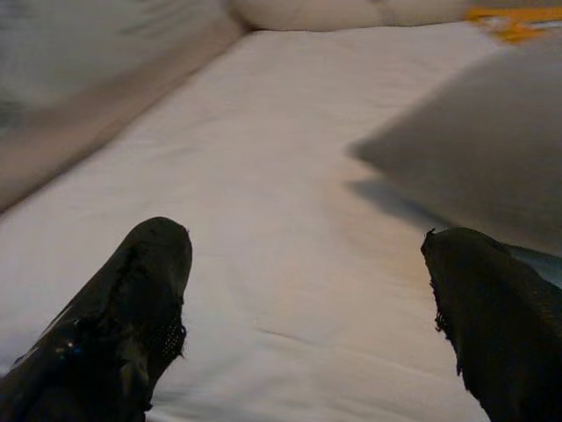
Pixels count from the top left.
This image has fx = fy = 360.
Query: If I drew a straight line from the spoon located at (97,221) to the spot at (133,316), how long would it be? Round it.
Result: No spoon in view, so I can't say.
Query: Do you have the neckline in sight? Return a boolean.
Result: false
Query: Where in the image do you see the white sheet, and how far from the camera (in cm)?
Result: (281,176), 47 cm
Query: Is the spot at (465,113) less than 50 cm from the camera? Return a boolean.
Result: true
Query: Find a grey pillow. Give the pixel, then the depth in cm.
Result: (474,158), 29 cm
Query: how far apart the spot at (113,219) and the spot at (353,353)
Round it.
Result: 30 cm
